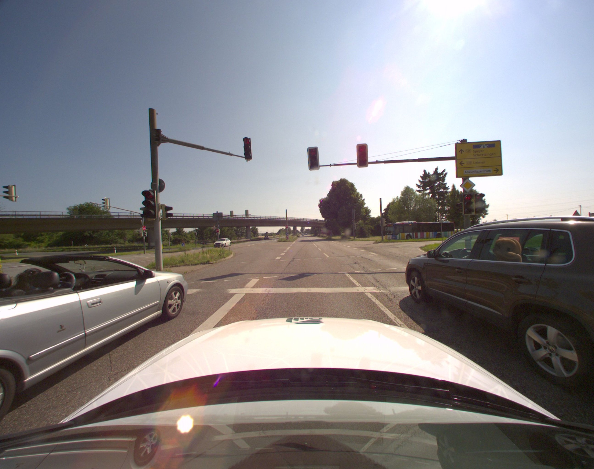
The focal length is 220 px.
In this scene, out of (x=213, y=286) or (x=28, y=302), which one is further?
(x=213, y=286)

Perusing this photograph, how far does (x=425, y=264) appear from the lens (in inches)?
172

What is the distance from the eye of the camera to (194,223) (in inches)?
2306

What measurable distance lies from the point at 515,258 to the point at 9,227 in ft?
199

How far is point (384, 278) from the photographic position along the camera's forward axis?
7345 millimetres

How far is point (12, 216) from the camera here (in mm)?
35273

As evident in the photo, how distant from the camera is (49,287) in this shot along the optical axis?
2708 millimetres

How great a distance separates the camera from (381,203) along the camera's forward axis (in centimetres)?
3264

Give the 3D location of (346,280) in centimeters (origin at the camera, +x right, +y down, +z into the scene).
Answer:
(146, 150, 714)

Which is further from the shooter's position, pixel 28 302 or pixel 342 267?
pixel 342 267

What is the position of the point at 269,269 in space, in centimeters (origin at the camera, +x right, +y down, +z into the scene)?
(-139, 156, 972)

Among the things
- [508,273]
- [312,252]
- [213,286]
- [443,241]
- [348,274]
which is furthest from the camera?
[312,252]

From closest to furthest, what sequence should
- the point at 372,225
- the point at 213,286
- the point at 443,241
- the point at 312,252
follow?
the point at 443,241 < the point at 213,286 < the point at 312,252 < the point at 372,225

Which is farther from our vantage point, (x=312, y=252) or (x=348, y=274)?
(x=312, y=252)

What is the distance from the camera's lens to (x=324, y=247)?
2477cm

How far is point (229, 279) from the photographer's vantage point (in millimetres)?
7769

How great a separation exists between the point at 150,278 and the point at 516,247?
5188 millimetres

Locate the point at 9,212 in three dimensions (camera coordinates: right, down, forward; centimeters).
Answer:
(-4529, -317, 3445)

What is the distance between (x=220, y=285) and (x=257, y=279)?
49.6 inches

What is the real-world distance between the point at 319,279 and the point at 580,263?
5841 mm

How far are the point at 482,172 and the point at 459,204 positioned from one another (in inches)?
1858

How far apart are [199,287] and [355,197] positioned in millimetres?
48349

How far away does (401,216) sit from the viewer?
155ft
